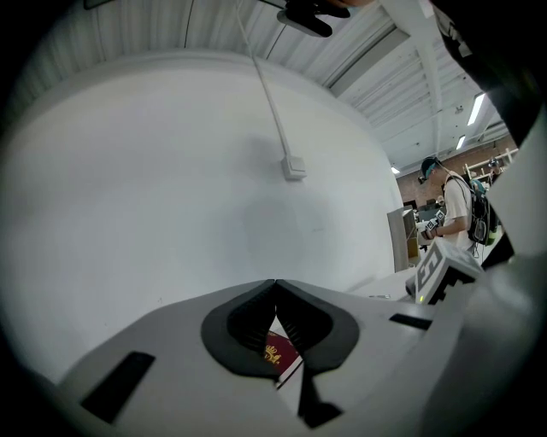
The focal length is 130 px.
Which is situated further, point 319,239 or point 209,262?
point 319,239

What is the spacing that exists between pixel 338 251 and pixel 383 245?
587mm

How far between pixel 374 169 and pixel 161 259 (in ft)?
4.826

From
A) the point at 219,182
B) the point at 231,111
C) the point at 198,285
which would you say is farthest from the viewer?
the point at 231,111

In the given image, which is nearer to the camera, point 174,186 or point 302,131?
point 174,186

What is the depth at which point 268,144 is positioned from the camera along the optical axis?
476mm

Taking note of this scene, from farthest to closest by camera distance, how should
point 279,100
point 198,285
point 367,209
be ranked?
point 367,209 > point 279,100 > point 198,285

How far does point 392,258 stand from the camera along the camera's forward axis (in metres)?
0.878

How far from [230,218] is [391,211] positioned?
1380 millimetres

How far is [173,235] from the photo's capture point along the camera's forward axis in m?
0.289

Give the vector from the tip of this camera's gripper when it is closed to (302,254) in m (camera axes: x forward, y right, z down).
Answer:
(0.349, 0.095, 0.084)

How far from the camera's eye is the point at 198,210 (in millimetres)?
329

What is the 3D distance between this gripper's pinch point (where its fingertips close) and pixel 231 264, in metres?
0.281

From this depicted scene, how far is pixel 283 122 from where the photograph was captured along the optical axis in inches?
21.16

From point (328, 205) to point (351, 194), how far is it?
0.780 feet

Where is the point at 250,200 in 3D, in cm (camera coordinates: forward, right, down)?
(40.5, -7.8, -5.6)

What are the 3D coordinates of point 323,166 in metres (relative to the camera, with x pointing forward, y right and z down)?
(0.602, 0.244, -0.262)

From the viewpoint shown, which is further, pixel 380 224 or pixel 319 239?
pixel 380 224

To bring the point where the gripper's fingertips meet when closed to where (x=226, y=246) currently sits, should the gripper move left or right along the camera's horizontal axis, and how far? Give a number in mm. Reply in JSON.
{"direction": "left", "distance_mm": 147}

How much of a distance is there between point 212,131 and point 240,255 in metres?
0.437

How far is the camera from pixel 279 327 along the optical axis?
36.0 cm

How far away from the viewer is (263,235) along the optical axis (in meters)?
0.404

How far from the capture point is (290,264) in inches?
16.88

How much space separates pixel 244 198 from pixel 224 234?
0.128 metres

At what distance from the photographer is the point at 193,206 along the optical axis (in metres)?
0.324

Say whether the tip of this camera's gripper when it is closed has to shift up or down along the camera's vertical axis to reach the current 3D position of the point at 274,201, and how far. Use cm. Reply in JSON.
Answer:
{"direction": "up", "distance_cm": 10.8}

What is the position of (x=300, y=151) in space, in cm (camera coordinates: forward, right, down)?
(54.6, 11.5, -30.4)
